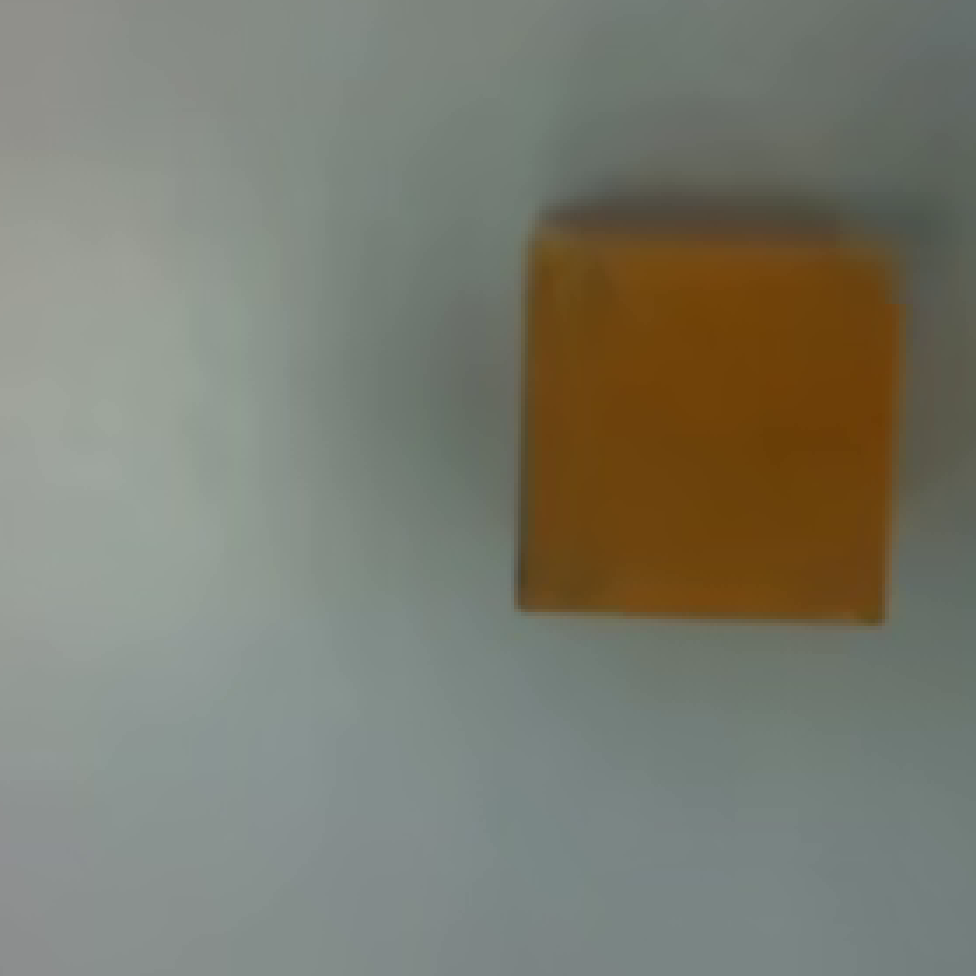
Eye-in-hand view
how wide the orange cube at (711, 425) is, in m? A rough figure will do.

0.04

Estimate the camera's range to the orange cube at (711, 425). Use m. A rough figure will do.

0.22

